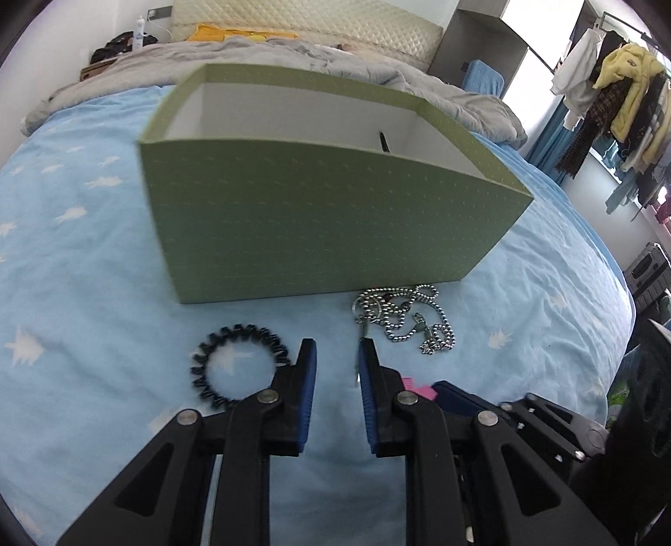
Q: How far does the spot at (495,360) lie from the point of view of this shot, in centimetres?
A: 18.2
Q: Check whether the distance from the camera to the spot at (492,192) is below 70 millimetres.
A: no
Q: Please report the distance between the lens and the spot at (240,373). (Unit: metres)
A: 0.129
